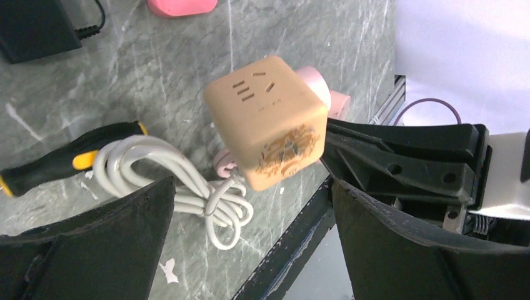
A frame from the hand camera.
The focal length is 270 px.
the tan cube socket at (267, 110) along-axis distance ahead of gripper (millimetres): 27
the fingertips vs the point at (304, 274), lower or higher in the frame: higher
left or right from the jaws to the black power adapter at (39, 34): left
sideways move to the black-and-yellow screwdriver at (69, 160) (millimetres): 114 left
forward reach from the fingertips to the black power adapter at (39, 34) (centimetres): 5.1
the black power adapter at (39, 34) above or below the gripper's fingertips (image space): above
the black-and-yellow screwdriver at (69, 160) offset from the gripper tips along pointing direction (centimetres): 1.8
